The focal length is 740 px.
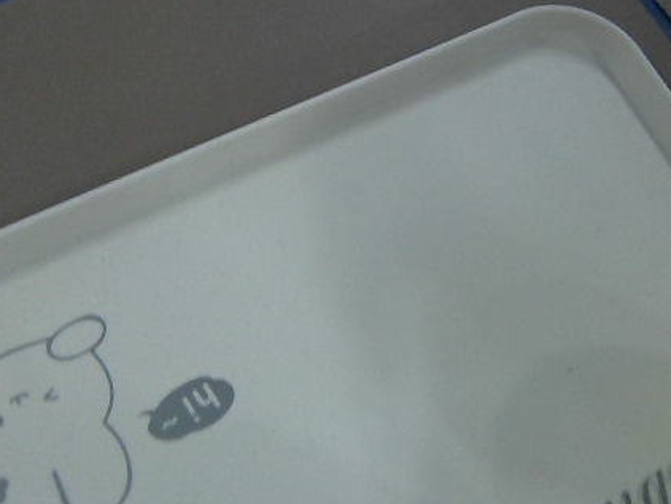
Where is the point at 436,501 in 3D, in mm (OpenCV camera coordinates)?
(32, 80, 240)

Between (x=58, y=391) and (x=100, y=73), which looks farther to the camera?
(x=100, y=73)

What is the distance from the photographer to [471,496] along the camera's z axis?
240 mm

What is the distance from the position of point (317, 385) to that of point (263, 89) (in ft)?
0.367

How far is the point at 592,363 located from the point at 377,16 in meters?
0.154

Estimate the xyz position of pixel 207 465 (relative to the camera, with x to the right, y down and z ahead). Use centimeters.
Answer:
(-4.0, 6.7, 24.3)

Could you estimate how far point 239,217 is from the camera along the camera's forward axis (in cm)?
26.5

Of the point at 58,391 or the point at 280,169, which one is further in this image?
the point at 280,169

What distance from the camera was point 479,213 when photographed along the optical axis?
266 mm

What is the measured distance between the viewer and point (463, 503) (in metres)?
0.240

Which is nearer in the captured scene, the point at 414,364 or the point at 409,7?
the point at 414,364

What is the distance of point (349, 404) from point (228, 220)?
0.251 ft

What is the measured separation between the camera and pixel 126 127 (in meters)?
0.276

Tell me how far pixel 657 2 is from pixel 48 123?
0.245 meters

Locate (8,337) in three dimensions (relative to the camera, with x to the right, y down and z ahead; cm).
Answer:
(-10.7, 2.8, 25.3)

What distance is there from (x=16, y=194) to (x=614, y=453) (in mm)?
223

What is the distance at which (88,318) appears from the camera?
0.837 ft

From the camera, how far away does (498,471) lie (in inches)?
9.53

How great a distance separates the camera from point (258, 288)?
10.17 inches

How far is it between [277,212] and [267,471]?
0.285ft

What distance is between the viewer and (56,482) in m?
0.241
